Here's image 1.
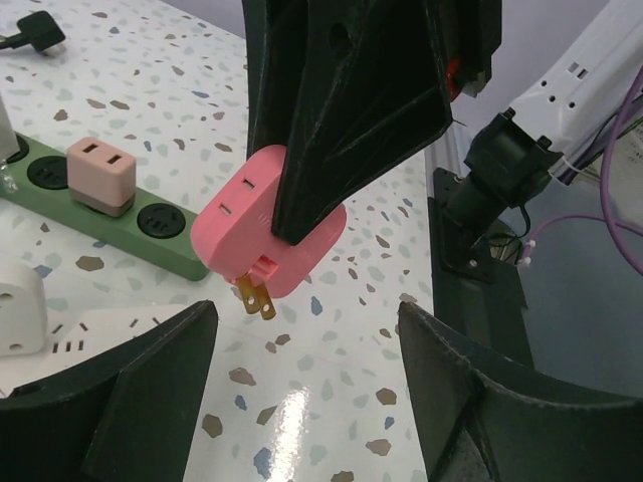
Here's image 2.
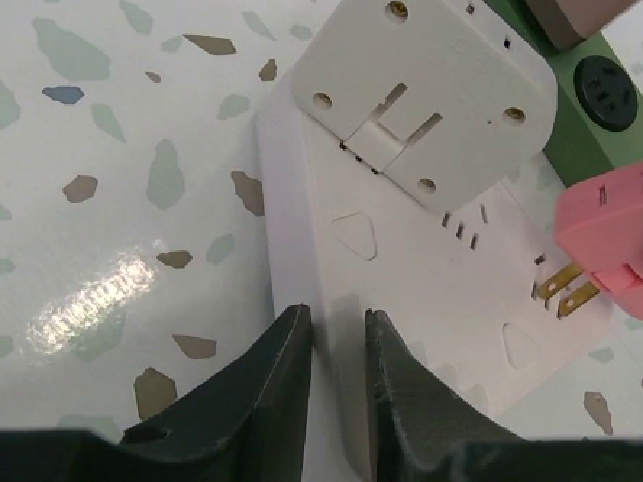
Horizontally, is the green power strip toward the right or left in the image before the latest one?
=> Left
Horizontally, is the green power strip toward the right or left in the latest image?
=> Right
